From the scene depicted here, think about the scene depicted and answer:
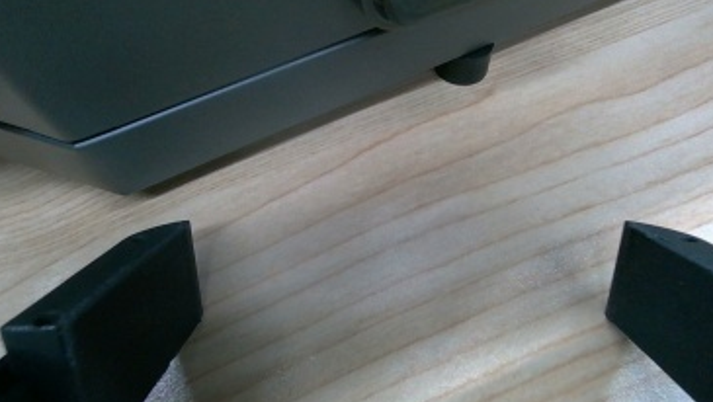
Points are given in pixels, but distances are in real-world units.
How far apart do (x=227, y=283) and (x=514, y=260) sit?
82 mm

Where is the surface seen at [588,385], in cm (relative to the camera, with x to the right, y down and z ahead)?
(5.9, 4.7, 10.5)

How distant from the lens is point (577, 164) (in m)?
0.136

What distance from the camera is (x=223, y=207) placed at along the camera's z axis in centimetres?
12.7

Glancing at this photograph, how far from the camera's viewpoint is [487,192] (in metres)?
0.132

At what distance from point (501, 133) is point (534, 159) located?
1.4cm

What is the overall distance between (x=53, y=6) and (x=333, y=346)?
91mm

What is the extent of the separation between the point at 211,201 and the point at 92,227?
0.103ft

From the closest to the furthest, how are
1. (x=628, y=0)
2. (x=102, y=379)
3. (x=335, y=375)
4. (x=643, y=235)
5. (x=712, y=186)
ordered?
(x=102, y=379) < (x=643, y=235) < (x=335, y=375) < (x=712, y=186) < (x=628, y=0)

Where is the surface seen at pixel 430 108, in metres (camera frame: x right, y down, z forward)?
(0.026, -0.032, 0.148)

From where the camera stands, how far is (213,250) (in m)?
0.123

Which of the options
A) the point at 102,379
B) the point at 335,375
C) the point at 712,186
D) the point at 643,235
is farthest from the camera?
the point at 712,186

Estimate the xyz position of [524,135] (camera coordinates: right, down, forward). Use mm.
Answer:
(57, -22, 142)

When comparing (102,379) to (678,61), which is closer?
(102,379)

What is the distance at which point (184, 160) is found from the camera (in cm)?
11.4

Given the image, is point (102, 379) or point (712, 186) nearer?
point (102, 379)

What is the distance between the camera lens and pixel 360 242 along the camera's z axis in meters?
0.124

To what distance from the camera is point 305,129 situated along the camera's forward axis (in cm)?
14.3

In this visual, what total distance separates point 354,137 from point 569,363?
91mm

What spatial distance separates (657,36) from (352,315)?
16.2cm

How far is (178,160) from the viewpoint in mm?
113

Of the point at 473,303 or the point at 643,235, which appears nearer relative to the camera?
the point at 643,235

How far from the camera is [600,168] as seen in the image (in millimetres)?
136
